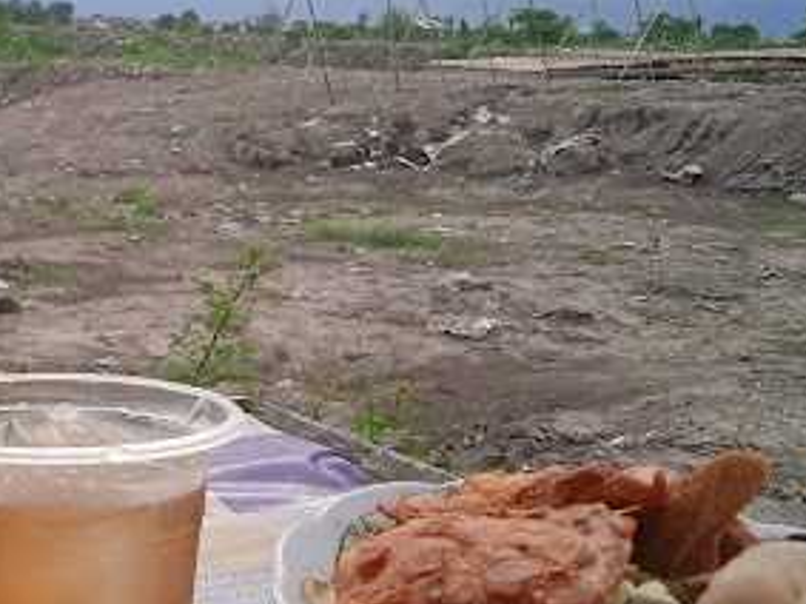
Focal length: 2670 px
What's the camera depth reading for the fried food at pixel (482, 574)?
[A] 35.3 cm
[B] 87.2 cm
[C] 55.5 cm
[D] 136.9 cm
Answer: C
